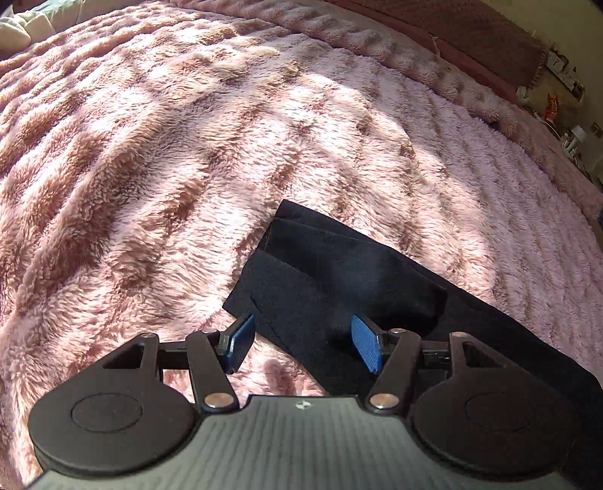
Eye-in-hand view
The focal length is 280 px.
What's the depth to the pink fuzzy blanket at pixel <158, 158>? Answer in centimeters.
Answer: 23.1 cm
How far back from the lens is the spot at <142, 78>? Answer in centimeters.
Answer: 29.1 cm
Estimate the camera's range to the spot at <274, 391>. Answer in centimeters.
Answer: 15.9 cm
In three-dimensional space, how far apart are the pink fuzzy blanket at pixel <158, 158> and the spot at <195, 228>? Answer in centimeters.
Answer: 9.1 cm
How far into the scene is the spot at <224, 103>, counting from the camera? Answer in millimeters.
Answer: 289 mm
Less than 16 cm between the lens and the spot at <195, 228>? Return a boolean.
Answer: False
